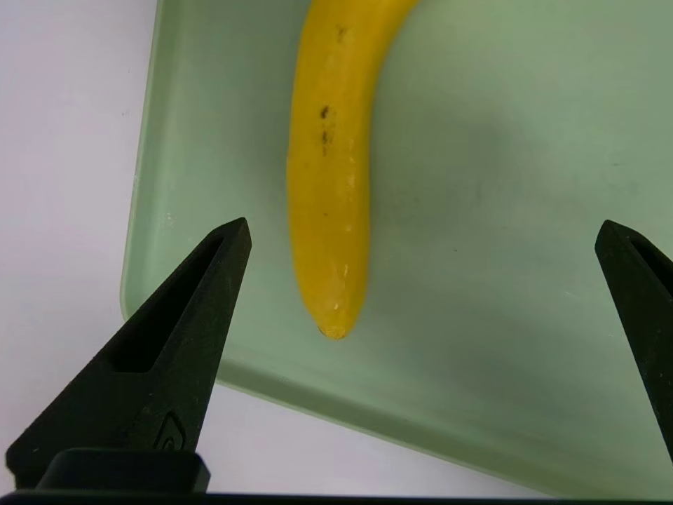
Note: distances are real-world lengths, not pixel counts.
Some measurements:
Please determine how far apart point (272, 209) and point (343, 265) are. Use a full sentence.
Between point (272, 209) and point (343, 265), the distance is 0.056 metres.
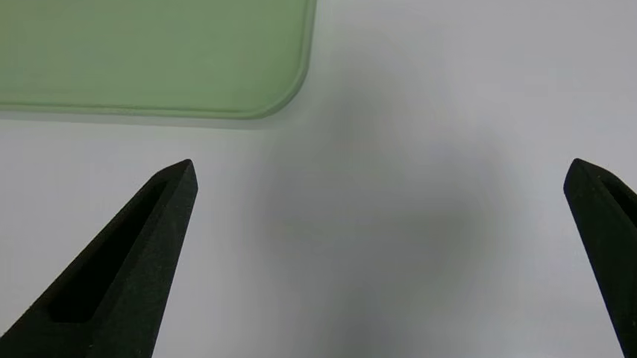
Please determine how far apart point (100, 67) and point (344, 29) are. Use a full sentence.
Between point (100, 67) and point (344, 29), the distance is 0.158 metres.
